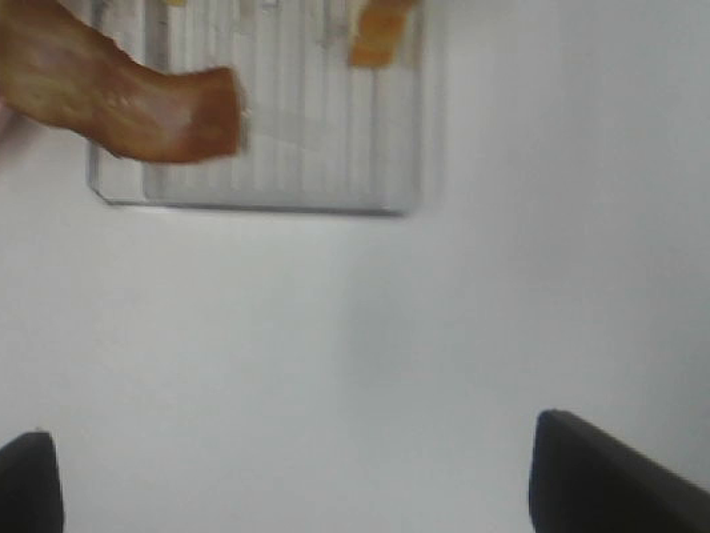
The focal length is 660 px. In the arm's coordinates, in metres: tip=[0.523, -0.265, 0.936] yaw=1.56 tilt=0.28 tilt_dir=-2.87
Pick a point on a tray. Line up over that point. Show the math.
Tray: at (332, 136)
Spot straight below the gripper: (307, 322)
Offset right in the picture ≈ 0.010 m
Offset up in the picture ≈ 0.086 m
Picture right, in the arm's axes = (cos(yaw), sin(yaw)) = (cos(1.56), sin(1.56)) = (0.011, 1.000)
Picture up, in the arm's axes = (-sin(yaw), cos(yaw)) = (-1.000, 0.011)
Move = offset right × picture right + offset up × picture up = 0.010 × (0.011, 1.000) + 0.086 × (-1.000, 0.011) = (-0.086, 0.011) m
Target = tip + move = (0.523, -0.265) + (-0.086, 0.011) = (0.437, -0.254) m
Distance to move = √((-0.086)² + 0.011²) = 0.087 m
Lined up before the move (within 0.02 m)? 0.087 ≥ 0.02, so no
